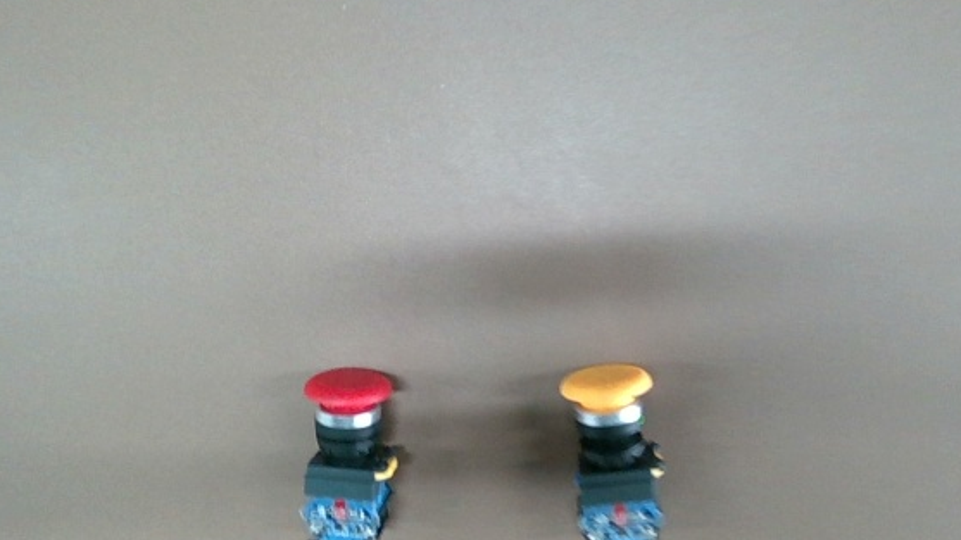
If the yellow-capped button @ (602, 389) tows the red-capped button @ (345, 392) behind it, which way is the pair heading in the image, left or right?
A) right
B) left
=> A
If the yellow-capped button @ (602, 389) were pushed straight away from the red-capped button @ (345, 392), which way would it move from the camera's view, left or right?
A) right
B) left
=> A
